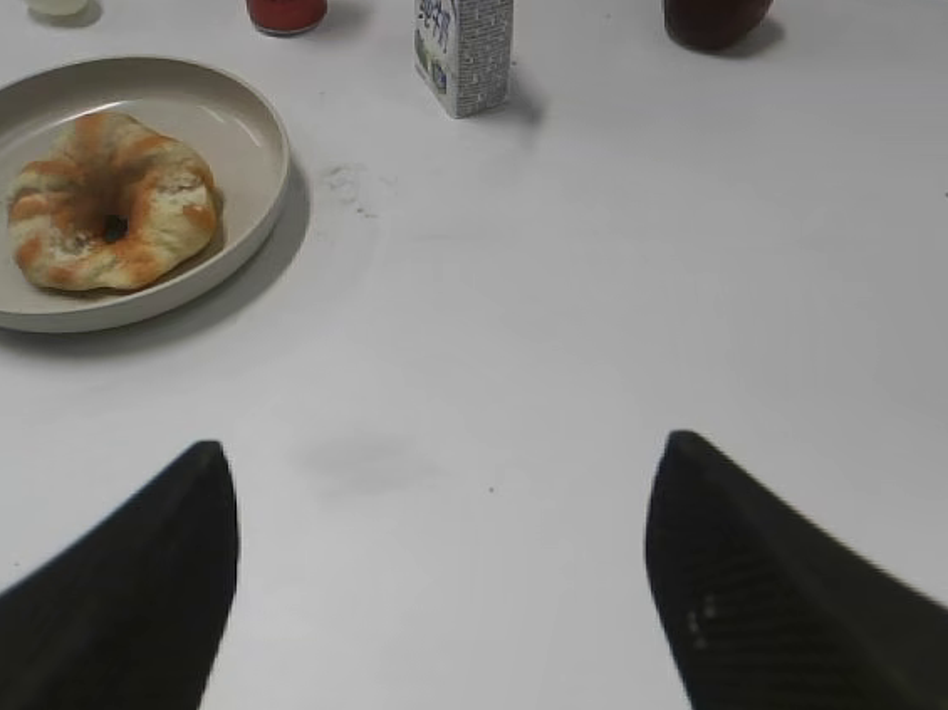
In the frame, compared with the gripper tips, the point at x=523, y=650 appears lower.
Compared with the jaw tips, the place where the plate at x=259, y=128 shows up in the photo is higher.
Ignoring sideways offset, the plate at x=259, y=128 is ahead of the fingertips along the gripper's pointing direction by 39.4 centimeters.
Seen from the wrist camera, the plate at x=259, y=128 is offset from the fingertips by 10.3 centimeters to the left.
